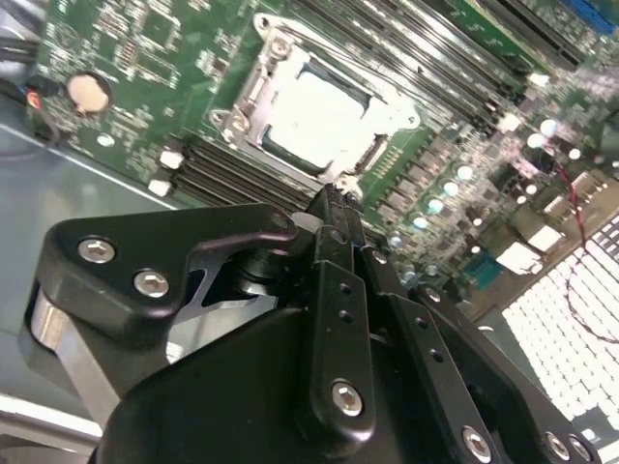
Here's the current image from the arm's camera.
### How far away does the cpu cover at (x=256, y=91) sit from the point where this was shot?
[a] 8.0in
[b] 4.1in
[a] 8.0in

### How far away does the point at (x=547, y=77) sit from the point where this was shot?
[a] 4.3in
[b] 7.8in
[b] 7.8in

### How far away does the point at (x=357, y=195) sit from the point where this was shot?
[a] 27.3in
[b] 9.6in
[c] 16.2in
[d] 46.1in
[b] 9.6in

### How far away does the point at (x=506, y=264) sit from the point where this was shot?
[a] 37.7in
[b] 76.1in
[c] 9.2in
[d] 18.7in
[c] 9.2in

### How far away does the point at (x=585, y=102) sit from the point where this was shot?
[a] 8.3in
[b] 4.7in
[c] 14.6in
[a] 8.3in

